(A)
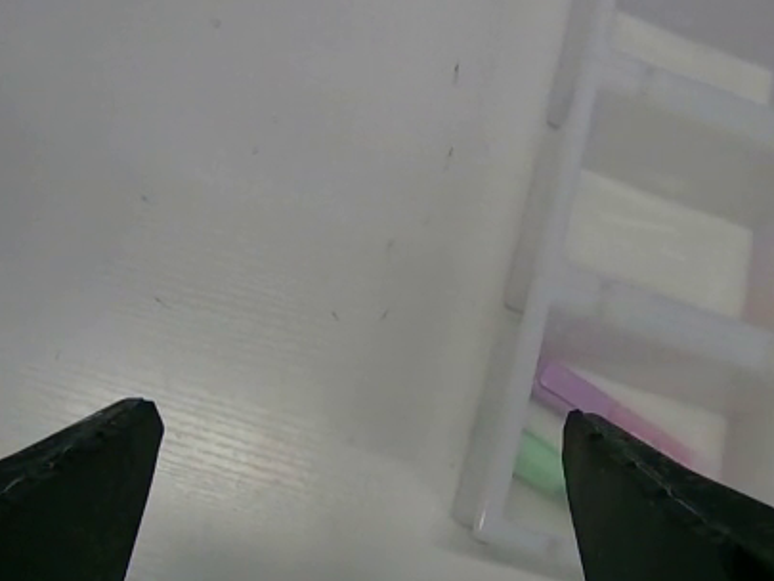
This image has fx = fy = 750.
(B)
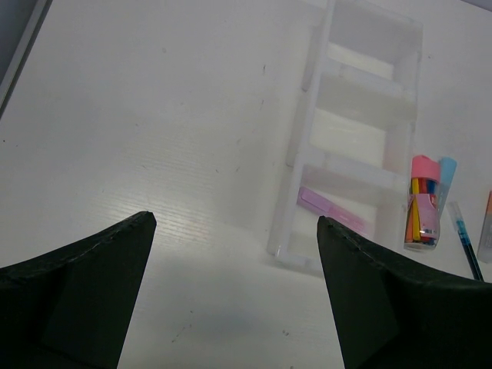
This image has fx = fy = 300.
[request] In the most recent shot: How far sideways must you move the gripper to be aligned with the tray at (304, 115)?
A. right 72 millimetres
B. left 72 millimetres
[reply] A
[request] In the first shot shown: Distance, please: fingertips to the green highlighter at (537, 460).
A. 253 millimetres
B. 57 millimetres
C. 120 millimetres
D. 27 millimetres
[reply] A
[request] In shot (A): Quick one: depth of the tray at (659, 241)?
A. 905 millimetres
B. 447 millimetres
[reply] B
